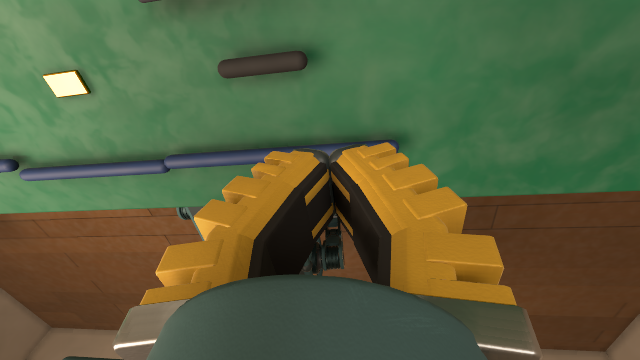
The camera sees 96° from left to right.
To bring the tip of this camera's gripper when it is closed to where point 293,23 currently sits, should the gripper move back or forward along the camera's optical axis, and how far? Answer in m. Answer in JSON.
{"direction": "forward", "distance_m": 0.123}

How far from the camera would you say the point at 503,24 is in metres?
0.23

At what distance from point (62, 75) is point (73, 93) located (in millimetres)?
18

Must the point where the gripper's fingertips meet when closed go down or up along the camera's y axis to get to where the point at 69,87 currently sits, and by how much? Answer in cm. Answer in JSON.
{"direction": "up", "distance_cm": 9.8}

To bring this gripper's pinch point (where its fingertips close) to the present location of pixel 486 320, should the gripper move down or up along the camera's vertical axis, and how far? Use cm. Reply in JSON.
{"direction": "down", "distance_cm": 2.0}

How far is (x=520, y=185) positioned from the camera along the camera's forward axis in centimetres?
30.9

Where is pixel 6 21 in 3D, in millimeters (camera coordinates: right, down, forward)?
(-285, -144, 266)

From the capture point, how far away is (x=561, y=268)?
1.42 meters

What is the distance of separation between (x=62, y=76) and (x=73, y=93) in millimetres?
17

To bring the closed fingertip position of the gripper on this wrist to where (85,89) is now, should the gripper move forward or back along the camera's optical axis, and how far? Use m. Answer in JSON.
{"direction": "forward", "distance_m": 0.174}

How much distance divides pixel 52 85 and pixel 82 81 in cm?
3.4

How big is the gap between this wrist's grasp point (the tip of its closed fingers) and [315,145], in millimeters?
179

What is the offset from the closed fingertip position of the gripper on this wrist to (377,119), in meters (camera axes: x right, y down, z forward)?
(0.051, -0.064, 0.165)

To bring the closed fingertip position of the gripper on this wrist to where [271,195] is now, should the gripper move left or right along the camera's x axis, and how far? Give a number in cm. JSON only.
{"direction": "left", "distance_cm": 2.0}

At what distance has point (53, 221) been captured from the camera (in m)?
1.62

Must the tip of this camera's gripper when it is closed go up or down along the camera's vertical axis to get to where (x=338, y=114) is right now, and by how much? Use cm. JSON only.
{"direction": "up", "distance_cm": 6.9}

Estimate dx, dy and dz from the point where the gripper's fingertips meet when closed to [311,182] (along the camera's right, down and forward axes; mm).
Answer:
(-8, -4, -15)

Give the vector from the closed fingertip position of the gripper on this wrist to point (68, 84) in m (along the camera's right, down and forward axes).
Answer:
(-0.256, -0.100, 0.173)

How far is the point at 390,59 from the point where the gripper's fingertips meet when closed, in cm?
17.9

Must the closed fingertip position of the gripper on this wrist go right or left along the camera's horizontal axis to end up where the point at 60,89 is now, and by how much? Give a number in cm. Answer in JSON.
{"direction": "left", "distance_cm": 26.7}
